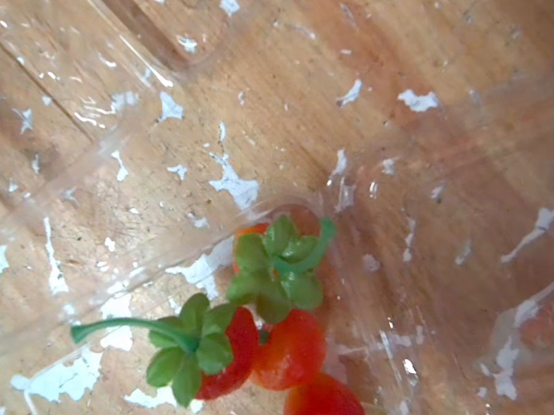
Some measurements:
Input: Determine whether the spot at (2, 148) is positioned at a distance of less than 0.2 metres from the camera. (Y/N)
Output: Y.
Input: Range to the spot at (530, 361)? Tell me briefly.
Output: Depth: 0.137 metres.
Input: Depth to the spot at (422, 314), please. Tell me briefly.
Output: 0.137 metres from the camera.
